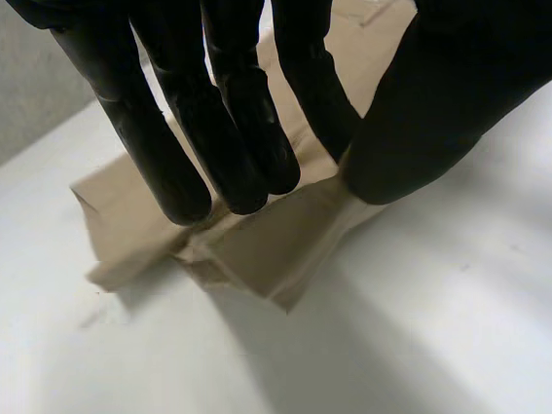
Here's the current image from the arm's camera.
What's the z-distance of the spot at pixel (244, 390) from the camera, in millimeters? 240 millimeters.
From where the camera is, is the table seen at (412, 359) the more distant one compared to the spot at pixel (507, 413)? Yes.
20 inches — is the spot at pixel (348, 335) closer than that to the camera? Yes.
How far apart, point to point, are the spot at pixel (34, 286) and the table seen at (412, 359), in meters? 0.393 meters.
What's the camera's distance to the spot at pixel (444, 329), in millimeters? 216 millimeters.
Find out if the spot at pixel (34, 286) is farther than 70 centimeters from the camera No.
